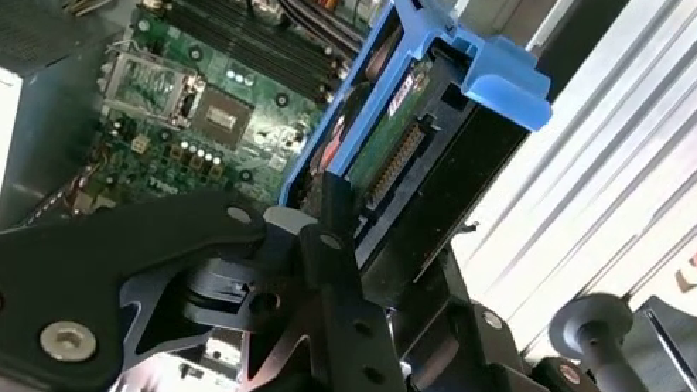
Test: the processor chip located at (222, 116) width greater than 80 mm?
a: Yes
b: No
b
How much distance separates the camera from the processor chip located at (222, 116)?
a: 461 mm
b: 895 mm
a
